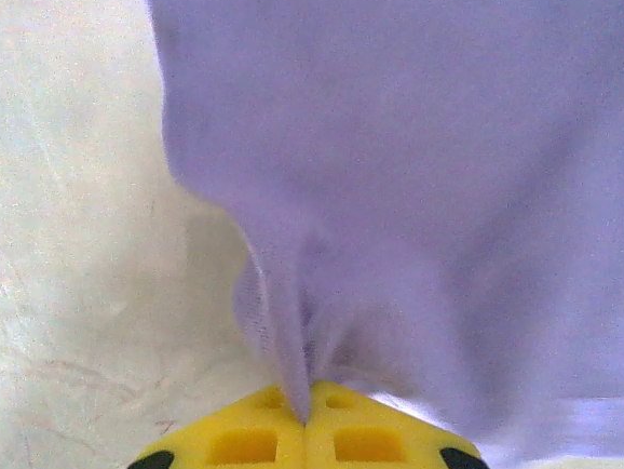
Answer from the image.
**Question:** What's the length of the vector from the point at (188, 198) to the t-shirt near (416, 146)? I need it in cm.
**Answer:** 6cm

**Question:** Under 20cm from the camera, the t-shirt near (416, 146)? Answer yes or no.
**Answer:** yes

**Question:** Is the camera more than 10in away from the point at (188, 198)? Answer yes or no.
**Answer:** no

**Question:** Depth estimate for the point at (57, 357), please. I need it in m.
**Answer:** 0.11m

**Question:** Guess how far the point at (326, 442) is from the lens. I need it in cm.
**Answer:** 7cm

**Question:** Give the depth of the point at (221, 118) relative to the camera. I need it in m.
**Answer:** 0.10m

